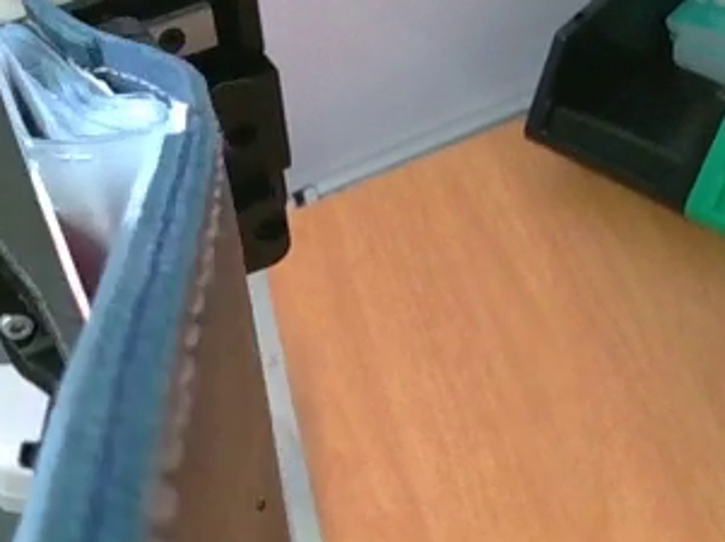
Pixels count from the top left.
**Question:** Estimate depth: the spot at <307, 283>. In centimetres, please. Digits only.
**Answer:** 65.3

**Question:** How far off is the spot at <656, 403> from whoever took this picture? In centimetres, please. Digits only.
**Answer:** 52.4

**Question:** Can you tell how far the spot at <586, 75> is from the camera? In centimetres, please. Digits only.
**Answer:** 63.1

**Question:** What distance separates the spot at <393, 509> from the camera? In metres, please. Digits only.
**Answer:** 0.526

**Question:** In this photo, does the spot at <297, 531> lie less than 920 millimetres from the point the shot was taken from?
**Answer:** Yes

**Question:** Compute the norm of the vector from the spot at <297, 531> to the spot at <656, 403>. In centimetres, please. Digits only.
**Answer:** 20.5

